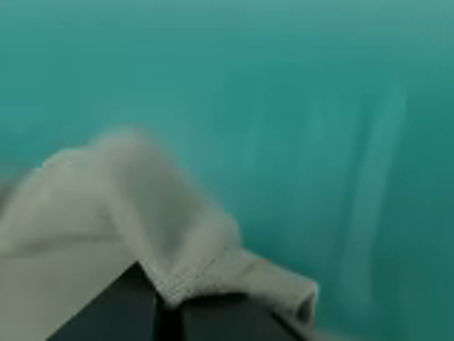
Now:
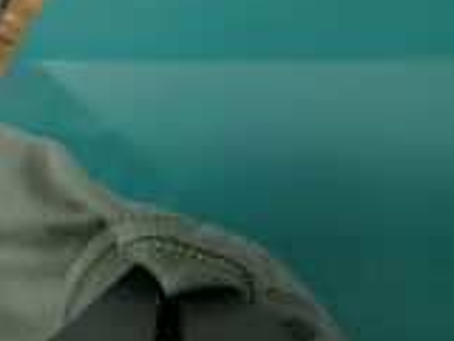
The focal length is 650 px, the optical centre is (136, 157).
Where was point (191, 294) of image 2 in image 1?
on the gripper
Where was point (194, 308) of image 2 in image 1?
on the gripper
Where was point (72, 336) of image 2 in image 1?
on the gripper
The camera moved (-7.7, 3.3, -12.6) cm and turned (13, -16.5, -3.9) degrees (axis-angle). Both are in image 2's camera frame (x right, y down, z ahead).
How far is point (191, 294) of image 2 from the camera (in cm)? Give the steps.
In image 1: it moves with the camera, so can't triangulate
Depth by eye ~ 13.5 cm
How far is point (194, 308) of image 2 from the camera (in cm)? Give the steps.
In image 1: it moves with the camera, so can't triangulate
Depth by eye ~ 12.9 cm
